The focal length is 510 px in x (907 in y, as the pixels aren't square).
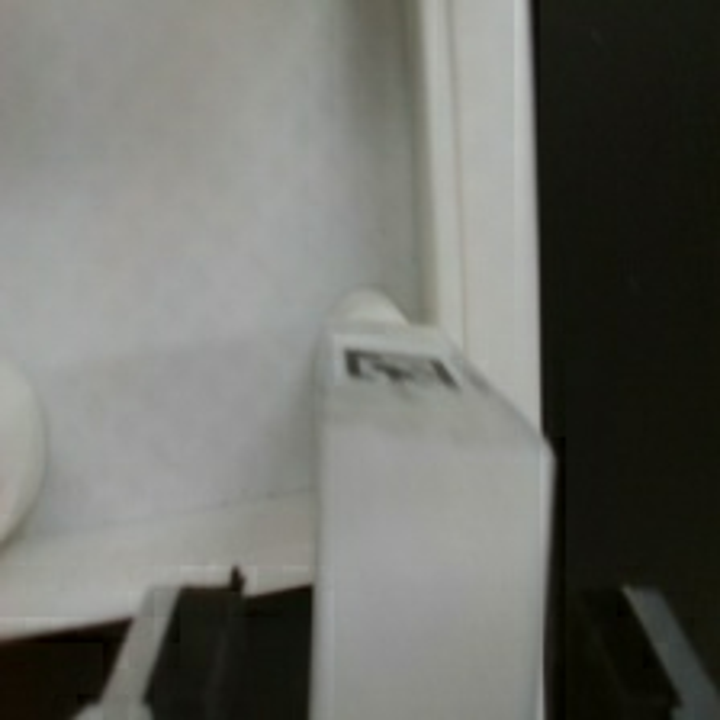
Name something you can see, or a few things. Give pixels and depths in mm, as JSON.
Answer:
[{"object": "leg", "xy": [435, 515], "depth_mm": 73}, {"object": "panel", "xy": [194, 258], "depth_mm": 153}]

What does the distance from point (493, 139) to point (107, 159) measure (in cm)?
10.9

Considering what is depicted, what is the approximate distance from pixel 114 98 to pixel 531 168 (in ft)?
0.386

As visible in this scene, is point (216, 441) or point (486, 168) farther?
point (216, 441)

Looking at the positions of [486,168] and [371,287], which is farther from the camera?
[371,287]

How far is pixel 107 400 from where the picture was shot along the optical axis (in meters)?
0.155

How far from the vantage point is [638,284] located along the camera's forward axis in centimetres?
17.3

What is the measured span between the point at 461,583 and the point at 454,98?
0.263 ft

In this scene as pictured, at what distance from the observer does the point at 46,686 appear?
16.6 cm

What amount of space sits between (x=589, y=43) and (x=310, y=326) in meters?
0.103

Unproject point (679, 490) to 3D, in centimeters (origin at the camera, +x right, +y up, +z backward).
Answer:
(11.3, -2.8, -18.4)

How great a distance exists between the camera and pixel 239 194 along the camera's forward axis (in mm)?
153

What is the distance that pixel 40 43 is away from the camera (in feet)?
0.468

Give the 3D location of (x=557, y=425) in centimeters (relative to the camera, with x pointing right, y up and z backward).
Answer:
(6.6, -1.4, -17.5)

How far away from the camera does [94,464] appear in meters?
0.157

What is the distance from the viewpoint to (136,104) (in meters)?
0.147

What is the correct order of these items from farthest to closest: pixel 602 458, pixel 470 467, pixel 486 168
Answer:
pixel 602 458, pixel 486 168, pixel 470 467

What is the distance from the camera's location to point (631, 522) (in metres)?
0.183
